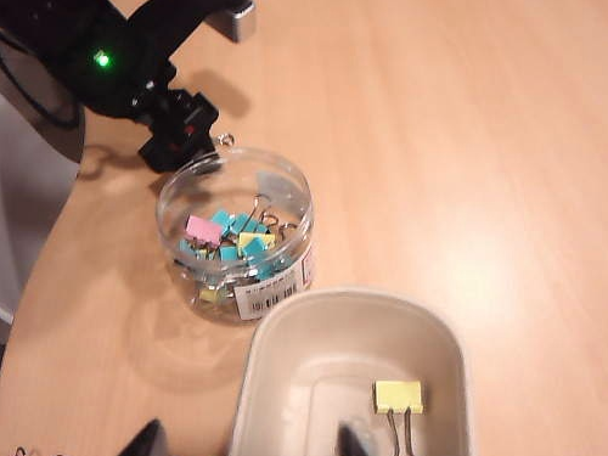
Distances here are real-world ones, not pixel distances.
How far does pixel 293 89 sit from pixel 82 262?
0.25 m

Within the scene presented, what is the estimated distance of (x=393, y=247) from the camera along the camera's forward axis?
1.308ft

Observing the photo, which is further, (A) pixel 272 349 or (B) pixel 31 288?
(B) pixel 31 288

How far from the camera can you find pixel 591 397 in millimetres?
323

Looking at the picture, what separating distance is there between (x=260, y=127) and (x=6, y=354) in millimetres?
266

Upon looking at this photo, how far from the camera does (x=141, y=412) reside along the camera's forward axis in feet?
1.07

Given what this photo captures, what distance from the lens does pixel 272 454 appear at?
0.29m

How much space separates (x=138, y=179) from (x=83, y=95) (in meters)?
0.12

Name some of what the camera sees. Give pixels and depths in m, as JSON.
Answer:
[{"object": "paper box", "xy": [268, 355], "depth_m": 0.296}, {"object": "yellow clip", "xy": [399, 394], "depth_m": 0.310}]

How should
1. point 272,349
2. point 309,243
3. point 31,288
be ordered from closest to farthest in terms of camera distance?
point 272,349
point 309,243
point 31,288

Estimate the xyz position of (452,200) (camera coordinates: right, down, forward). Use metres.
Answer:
(0.114, -0.022, 0.426)

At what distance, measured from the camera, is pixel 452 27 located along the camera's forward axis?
58.6 cm

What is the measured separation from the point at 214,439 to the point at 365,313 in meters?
0.11

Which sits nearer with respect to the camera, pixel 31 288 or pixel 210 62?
pixel 31 288

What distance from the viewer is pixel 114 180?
45.2 cm

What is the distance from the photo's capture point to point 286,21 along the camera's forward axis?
0.61m

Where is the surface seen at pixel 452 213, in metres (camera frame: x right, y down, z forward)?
(0.112, -0.011, 0.418)

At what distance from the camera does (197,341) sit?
1.161 feet
